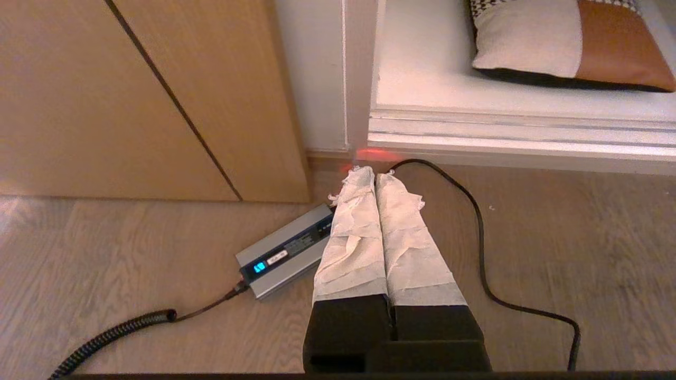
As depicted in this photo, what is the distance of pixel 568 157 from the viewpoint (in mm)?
791

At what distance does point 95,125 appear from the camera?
1.773 ft

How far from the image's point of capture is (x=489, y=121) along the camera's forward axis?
80.9 centimetres

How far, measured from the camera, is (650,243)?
0.745 metres

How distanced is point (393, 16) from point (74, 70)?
2.595ft

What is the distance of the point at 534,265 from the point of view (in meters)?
0.730

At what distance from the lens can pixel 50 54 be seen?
16.37 inches

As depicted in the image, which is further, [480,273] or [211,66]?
[480,273]

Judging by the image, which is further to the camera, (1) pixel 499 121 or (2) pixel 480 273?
(1) pixel 499 121

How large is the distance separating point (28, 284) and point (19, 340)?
11.3 cm

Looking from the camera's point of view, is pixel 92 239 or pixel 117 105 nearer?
pixel 117 105

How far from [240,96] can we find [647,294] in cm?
87.3

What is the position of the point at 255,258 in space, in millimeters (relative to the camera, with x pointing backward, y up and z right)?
(-692, -130, -163)

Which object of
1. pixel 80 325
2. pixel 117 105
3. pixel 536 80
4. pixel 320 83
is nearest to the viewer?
pixel 117 105

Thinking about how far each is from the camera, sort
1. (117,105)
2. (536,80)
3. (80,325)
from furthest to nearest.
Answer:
(536,80) > (80,325) > (117,105)

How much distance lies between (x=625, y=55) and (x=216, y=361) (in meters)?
1.060

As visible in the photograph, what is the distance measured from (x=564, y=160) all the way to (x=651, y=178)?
0.729 feet

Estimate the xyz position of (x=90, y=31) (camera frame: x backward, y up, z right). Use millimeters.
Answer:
(-386, 183, -278)

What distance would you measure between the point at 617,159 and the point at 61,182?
123.2 cm

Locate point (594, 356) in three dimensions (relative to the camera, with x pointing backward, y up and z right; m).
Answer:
(-0.651, -0.310, 0.495)

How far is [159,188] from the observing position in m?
0.736

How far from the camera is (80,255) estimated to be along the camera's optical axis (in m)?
0.757

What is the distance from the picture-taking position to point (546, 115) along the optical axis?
808 mm
